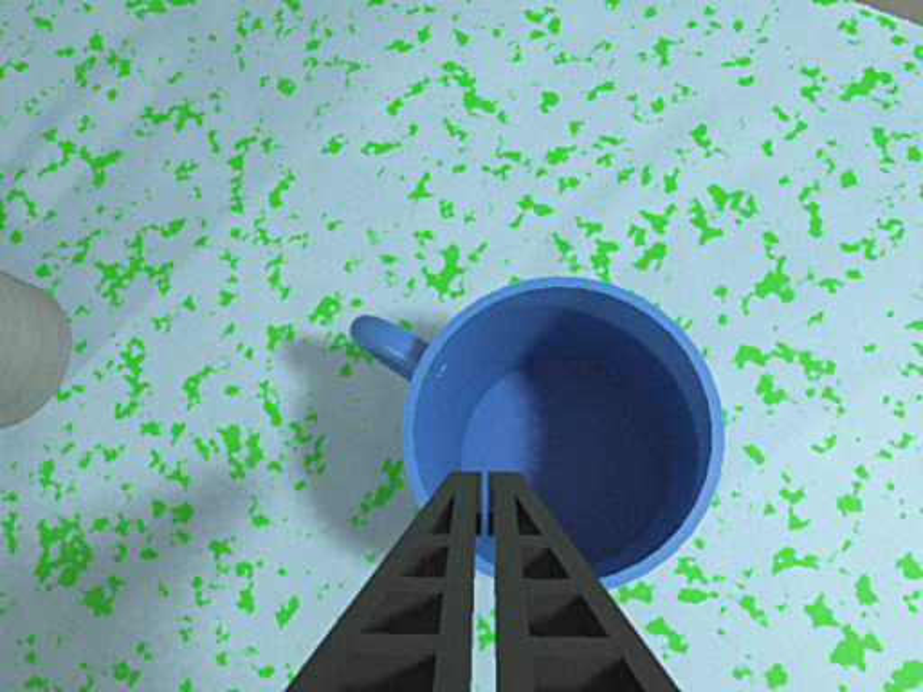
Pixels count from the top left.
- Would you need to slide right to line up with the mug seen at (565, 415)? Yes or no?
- yes
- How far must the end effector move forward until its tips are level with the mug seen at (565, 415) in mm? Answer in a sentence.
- The forward distance from the fingertips along the approach axis to the mug seen at (565, 415) is 143 millimeters.
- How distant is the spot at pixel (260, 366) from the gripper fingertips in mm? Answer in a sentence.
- The Euclidean distance from the gripper fingertips to the spot at pixel (260, 366) is 196 millimeters.
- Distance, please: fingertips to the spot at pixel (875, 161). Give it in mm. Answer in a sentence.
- Measured at the fingertips, my distance to the spot at pixel (875, 161) is 242 millimeters.
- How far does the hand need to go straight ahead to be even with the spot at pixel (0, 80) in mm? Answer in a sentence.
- Counting only the direction the gripper points, the spot at pixel (0, 80) is ahead of the jaw tips by 253 millimeters.
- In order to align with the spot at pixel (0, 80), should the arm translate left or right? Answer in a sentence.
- From the hand's current position, the spot at pixel (0, 80) is to the left.
